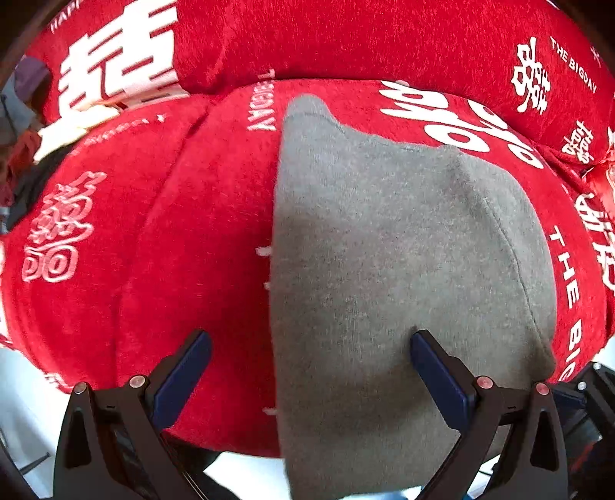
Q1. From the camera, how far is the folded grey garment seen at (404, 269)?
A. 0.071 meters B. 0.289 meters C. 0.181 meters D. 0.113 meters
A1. D

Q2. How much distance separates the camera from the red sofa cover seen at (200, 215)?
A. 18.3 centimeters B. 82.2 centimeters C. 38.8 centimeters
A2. A

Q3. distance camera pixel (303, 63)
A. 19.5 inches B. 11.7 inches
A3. B

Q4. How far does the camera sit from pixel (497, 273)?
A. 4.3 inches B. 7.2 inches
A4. A

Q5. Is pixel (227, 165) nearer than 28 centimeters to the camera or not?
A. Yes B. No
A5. A

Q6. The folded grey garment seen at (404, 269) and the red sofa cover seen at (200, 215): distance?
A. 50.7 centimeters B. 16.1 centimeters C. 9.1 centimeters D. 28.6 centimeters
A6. B

